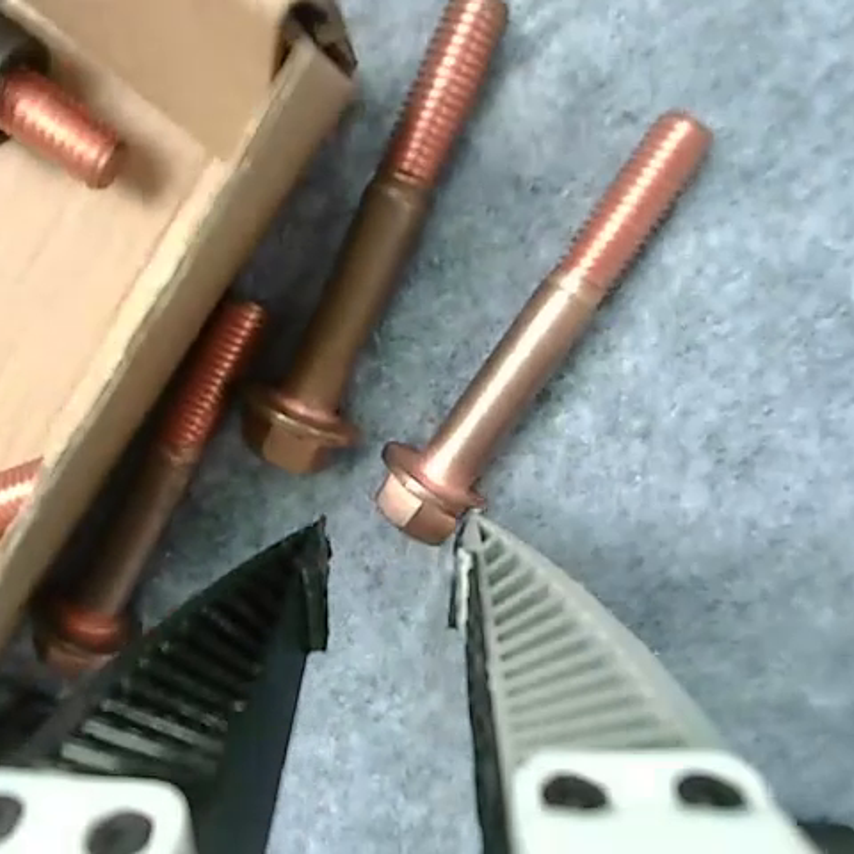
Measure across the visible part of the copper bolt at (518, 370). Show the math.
Actual size ≈ 7.6 cm
Edge pixels: (392, 522), (711, 138)
Size in pixels = √((711 - 392)² + (522 - 138)²) = 499 px
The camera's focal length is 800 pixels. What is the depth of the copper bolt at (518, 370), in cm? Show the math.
Distance from the camera = focal length × actual size / size in pixels = 800 × 7.6 / 499 = 12.2 cm
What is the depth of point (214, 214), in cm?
8.3
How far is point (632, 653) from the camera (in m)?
0.10
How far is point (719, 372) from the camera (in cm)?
13.3
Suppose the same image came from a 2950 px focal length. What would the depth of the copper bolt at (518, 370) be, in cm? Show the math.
Distance from the camera = focal length × actual size / size in pixels = 2950 × 7.6 / 499 = 44.9 cm
